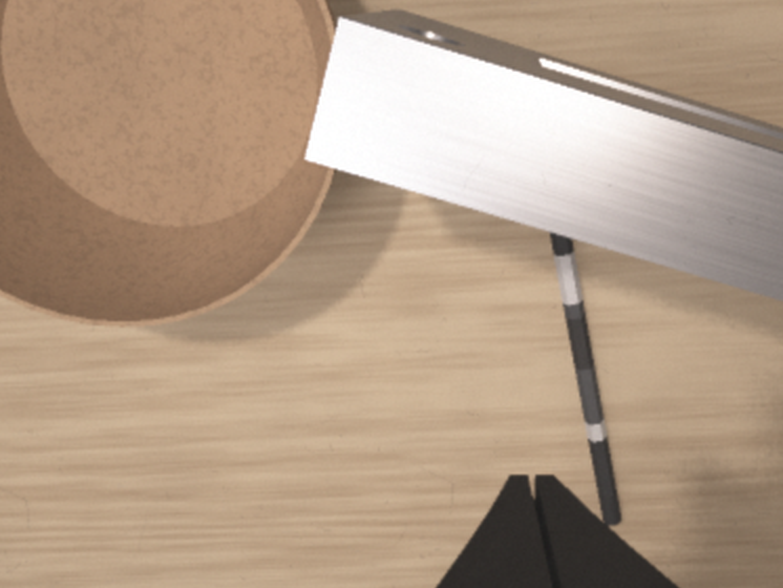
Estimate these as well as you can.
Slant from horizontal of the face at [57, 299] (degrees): 82 degrees
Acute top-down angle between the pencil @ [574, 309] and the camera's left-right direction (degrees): 77 degrees
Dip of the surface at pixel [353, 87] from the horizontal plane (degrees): 0 degrees
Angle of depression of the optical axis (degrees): 68 degrees
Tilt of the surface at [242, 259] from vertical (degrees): 18 degrees
